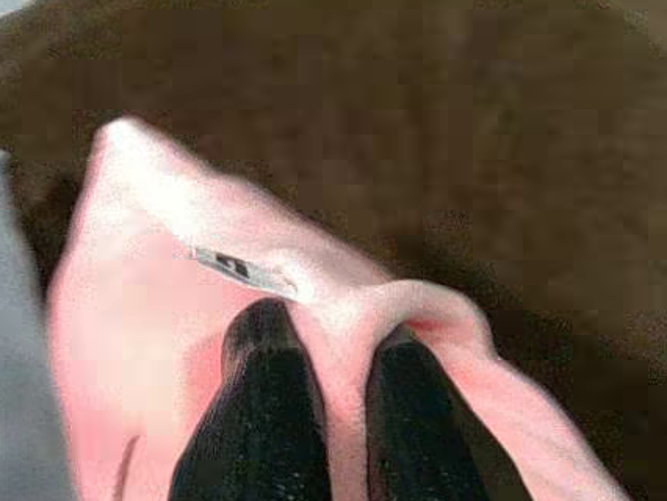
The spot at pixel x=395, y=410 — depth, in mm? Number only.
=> 70
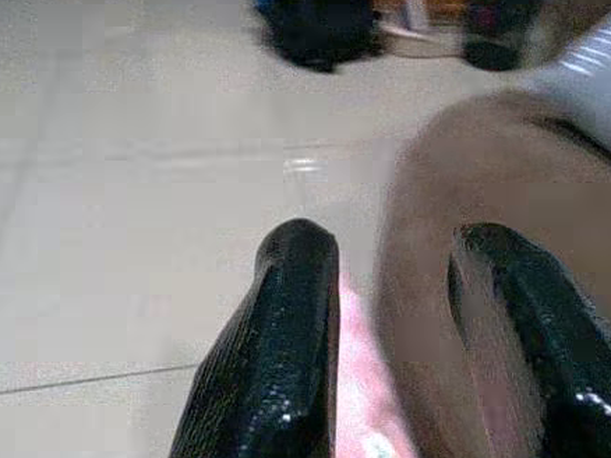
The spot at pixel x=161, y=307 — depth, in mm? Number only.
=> 924
